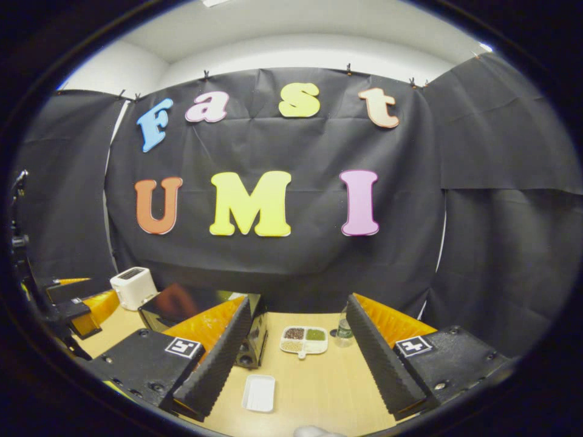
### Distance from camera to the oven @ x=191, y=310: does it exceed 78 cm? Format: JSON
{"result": false}

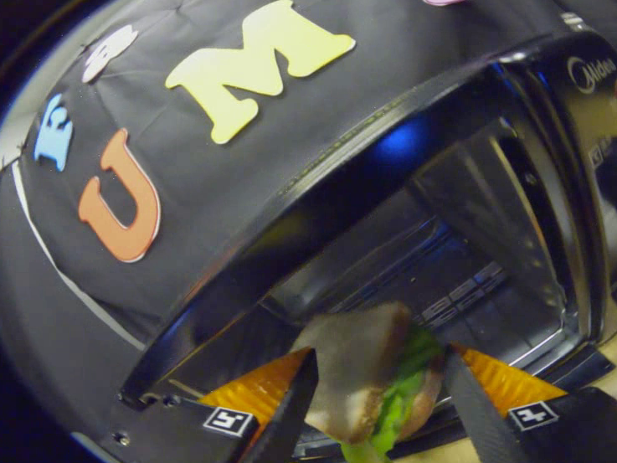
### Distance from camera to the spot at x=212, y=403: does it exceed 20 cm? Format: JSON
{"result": false}

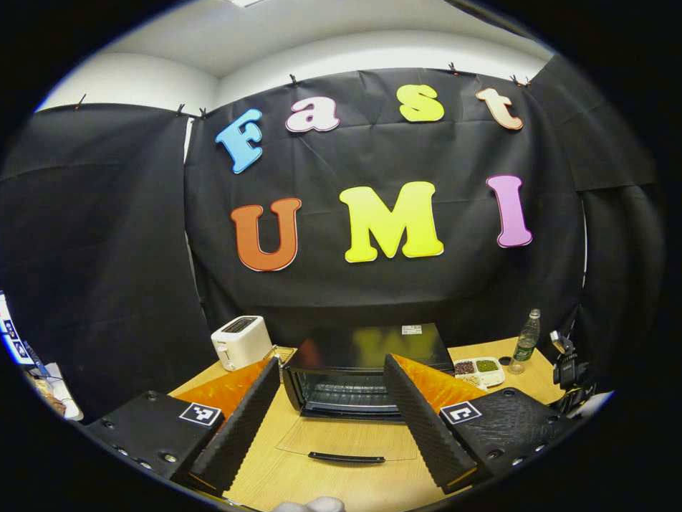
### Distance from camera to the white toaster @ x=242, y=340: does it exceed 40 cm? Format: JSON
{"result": true}

